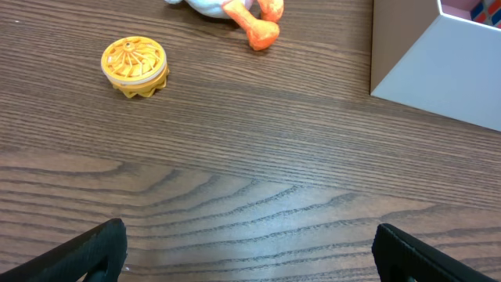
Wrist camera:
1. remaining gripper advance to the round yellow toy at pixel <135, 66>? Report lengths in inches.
5.4
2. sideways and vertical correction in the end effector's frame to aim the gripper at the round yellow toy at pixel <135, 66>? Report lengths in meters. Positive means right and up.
(-0.093, 0.037)
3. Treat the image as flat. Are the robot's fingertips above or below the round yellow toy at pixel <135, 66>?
below
